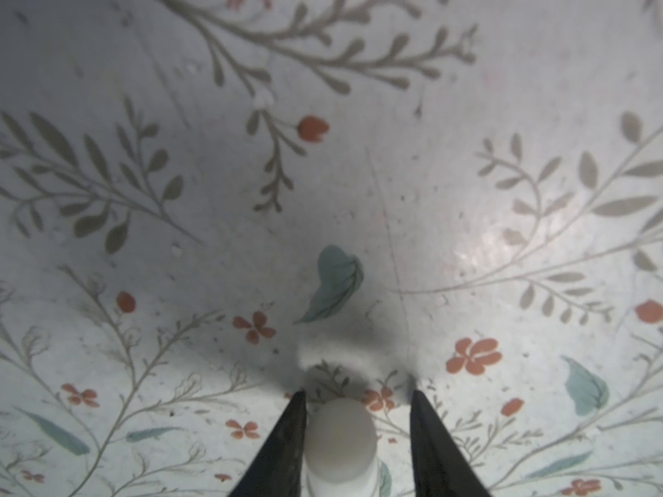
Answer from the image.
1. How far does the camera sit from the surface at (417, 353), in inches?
3 in.
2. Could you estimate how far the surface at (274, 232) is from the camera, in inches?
3 in.
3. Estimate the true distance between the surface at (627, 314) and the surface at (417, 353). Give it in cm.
6 cm.
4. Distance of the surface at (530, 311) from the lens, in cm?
7 cm.
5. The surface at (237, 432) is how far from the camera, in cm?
12 cm.
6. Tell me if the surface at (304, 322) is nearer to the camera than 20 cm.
Yep.
